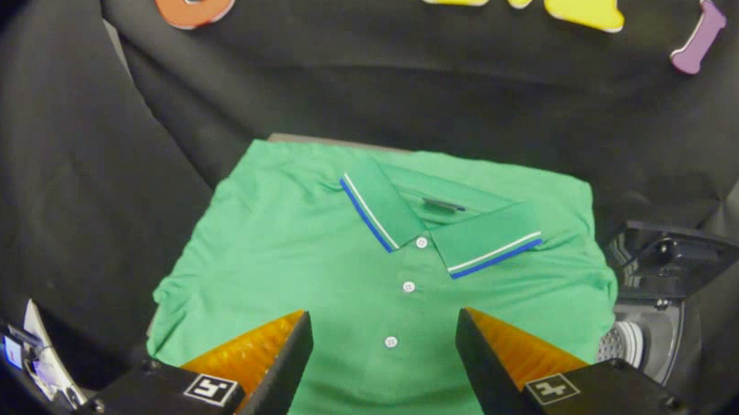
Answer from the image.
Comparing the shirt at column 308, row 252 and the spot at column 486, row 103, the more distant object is the spot at column 486, row 103.
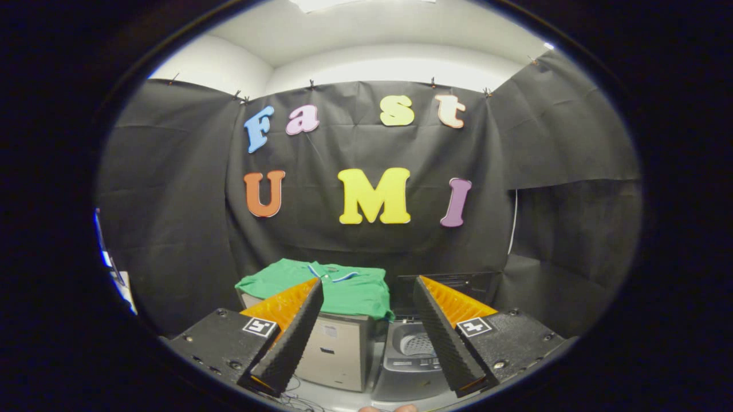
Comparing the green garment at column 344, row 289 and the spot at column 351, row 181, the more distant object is the spot at column 351, row 181.
